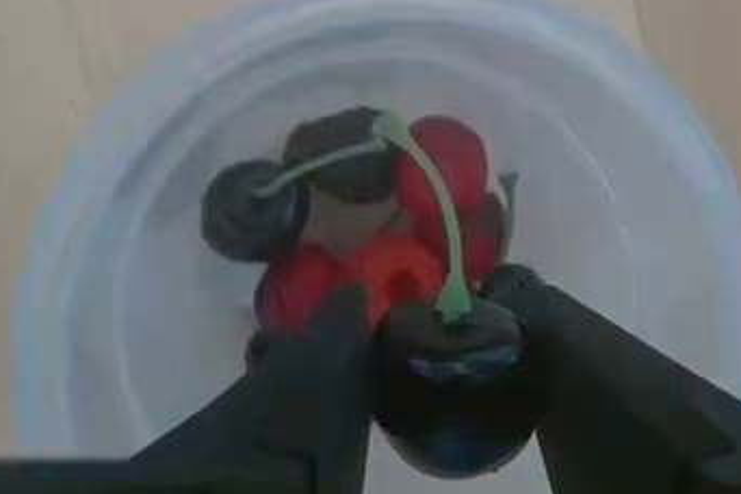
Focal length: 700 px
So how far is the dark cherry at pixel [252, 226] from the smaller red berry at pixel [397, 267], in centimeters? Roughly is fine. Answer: Measured point to point, the dark cherry at pixel [252, 226] and the smaller red berry at pixel [397, 267] are 4 cm apart.
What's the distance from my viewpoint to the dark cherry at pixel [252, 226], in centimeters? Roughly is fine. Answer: In camera coordinates, the dark cherry at pixel [252, 226] has a depth of 16 cm.
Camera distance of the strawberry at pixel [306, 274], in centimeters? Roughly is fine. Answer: The estimated depth of the strawberry at pixel [306, 274] from the camera is 16 cm.
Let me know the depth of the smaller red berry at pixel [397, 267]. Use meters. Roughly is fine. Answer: The smaller red berry at pixel [397, 267] is at a depth of 0.15 m.
